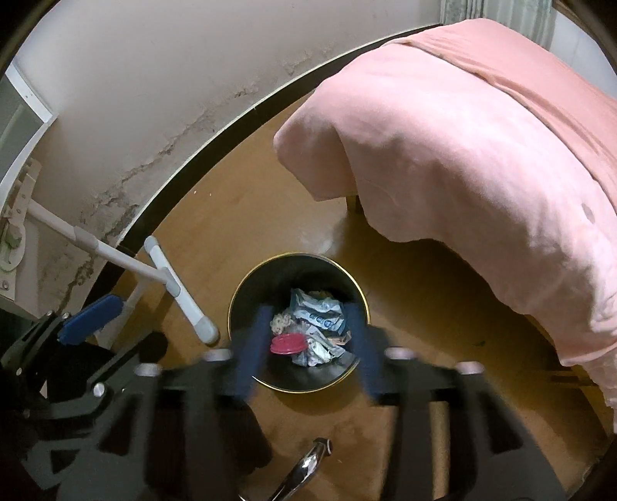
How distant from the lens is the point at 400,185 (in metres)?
0.28

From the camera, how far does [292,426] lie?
498 mm

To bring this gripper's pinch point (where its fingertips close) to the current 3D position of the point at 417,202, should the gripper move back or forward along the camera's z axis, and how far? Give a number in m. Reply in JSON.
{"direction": "forward", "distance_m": 0.162}

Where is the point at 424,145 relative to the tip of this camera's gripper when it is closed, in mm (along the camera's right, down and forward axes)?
(127, -158, 95)

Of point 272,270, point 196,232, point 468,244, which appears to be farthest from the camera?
point 196,232

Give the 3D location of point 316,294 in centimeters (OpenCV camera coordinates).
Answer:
(1.6, 9.5, 53.9)

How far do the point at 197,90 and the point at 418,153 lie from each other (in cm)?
76.3

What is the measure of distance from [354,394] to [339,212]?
1.665ft

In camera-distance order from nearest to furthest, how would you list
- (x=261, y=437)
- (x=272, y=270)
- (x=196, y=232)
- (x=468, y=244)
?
1. (x=468, y=244)
2. (x=272, y=270)
3. (x=261, y=437)
4. (x=196, y=232)

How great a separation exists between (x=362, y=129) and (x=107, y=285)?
106.7cm

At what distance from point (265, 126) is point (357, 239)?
2.121 feet

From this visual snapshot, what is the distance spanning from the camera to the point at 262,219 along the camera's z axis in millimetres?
725

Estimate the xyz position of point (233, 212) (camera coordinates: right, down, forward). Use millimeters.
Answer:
(-257, -135, 755)

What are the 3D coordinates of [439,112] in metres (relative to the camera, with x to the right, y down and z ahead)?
(0.164, -0.179, 0.228)

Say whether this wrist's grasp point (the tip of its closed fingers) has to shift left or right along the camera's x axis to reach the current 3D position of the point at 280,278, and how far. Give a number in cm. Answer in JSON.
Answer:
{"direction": "left", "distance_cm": 6.1}

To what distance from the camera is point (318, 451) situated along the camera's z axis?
1.360 ft

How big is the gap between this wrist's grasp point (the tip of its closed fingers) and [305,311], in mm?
394

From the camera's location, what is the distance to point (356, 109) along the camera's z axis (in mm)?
257

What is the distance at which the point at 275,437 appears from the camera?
48.8 cm

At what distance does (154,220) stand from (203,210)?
222 millimetres

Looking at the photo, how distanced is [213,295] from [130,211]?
46.3cm

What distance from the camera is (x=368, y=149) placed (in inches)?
10.78

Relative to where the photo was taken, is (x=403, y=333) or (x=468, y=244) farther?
(x=403, y=333)

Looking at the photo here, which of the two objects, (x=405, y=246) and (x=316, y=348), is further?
(x=405, y=246)

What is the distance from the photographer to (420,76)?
28.6 centimetres

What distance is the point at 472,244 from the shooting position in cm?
29.0

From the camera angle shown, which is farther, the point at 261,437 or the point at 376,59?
the point at 261,437
